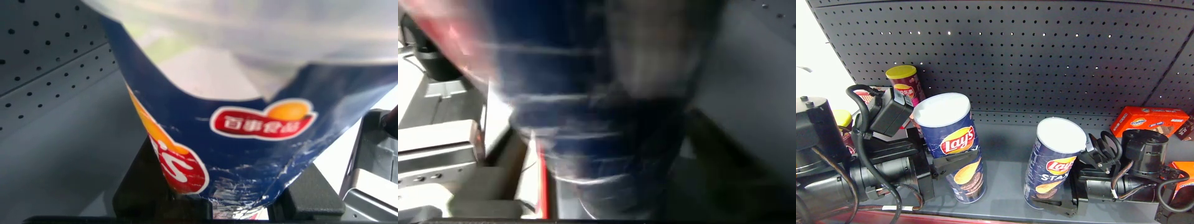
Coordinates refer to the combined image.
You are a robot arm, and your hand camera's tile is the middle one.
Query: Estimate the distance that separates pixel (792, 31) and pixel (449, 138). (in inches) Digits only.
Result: 20.5
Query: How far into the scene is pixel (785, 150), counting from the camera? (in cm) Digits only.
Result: 18.8
